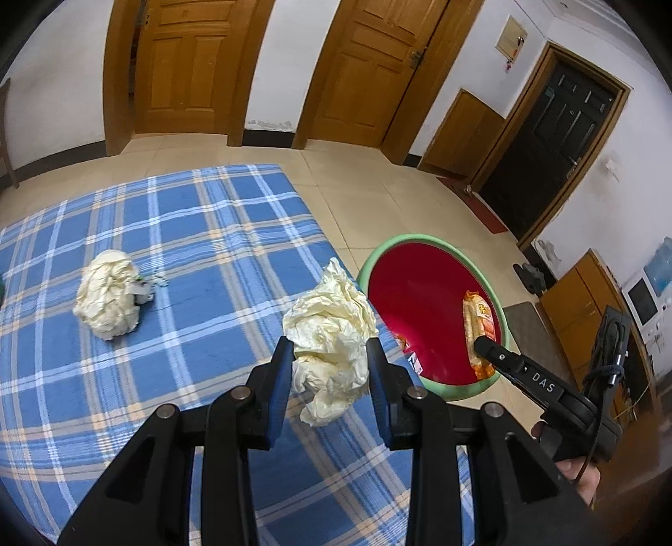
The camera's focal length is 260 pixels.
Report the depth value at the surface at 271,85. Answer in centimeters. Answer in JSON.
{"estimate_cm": 121.2}
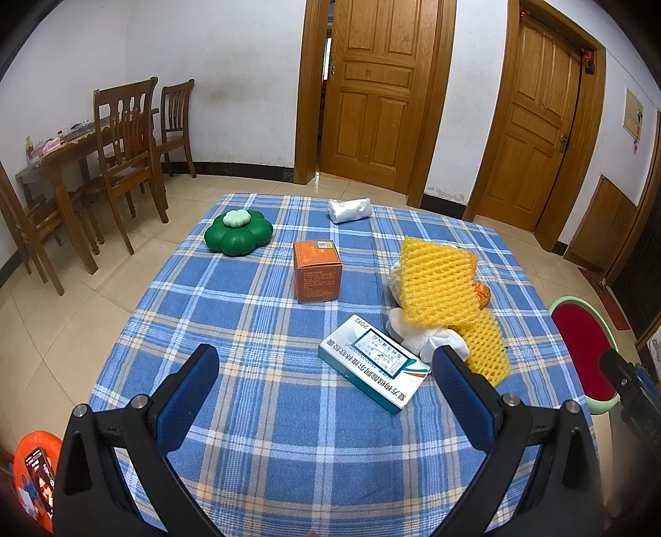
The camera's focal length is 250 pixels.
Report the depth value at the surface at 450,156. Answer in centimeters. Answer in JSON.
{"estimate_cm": 146.6}
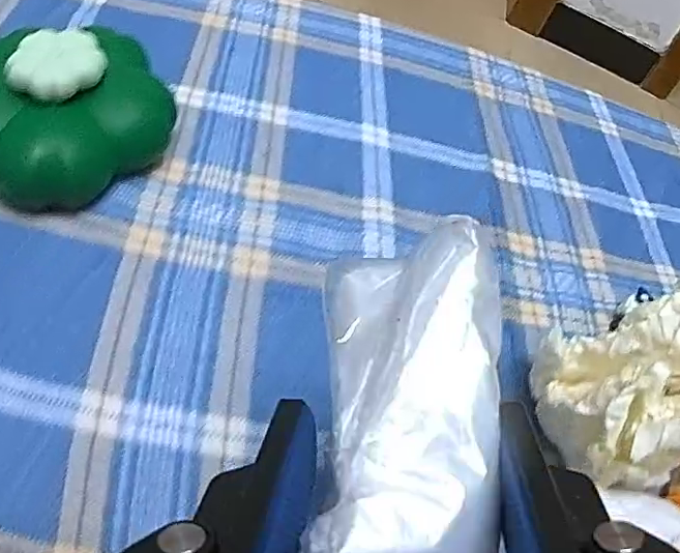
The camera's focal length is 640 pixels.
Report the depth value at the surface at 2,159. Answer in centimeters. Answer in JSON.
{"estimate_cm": 19.7}
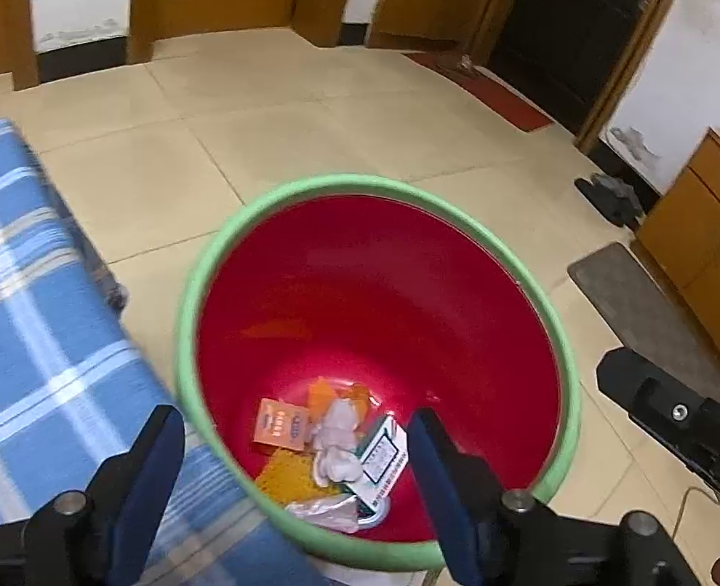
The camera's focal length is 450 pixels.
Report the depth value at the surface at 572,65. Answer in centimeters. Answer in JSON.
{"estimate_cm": 200.8}
